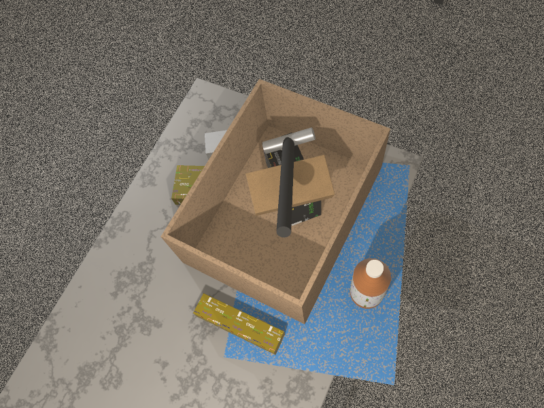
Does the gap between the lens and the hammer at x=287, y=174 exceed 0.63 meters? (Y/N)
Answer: Y
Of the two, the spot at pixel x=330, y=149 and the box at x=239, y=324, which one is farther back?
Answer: the spot at pixel x=330, y=149
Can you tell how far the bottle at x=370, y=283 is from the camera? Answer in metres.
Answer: 0.923 meters
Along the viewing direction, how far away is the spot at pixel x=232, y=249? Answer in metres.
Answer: 1.127 meters
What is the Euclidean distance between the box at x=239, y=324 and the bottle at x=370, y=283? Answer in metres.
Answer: 0.282 meters
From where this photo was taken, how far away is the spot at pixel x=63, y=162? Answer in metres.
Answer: 2.044 meters
